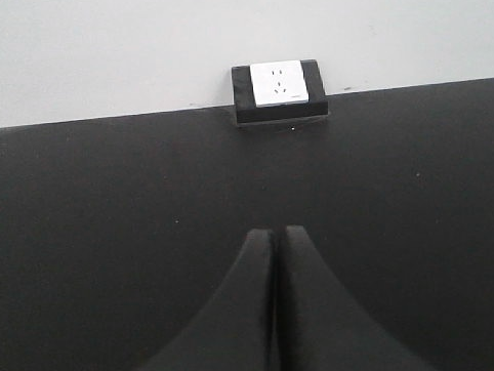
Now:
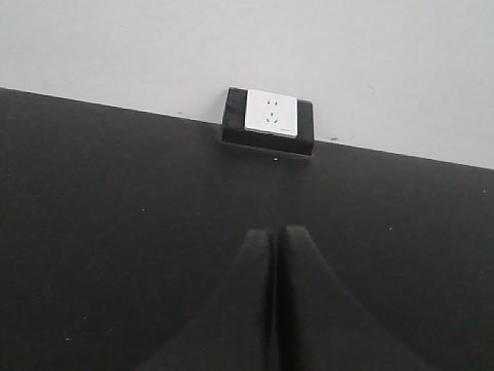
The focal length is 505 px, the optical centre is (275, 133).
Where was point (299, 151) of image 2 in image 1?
[315, 113]
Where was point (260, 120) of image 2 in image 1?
[269, 93]
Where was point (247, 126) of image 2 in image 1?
[258, 103]
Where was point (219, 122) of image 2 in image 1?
[232, 103]
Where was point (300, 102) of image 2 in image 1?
[304, 63]
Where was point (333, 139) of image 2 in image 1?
[347, 89]
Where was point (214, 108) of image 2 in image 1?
[222, 91]
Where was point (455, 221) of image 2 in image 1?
[482, 148]
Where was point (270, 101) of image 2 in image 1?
[274, 71]
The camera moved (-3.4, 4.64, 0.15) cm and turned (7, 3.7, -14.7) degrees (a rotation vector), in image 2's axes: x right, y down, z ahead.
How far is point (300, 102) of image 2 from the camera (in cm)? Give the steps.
In image 1: (304, 63)
Lens distortion: small
With the camera's turn undone = (304, 63) rotated by (-7, -3.7, 14.7) degrees = (280, 130)
Parallax in y = 130 - 102 = 28 px
Pixels from centre = 130 - 133 = -3 px
Depth = (focal length * move down - pixels from centre * move ahead) / parallax = (505 * 4.64 - (-3) * 0.15) / 28 = (2343.2 - (-0.45)) / 28 = 2343.65 / 28 = 83.7 cm
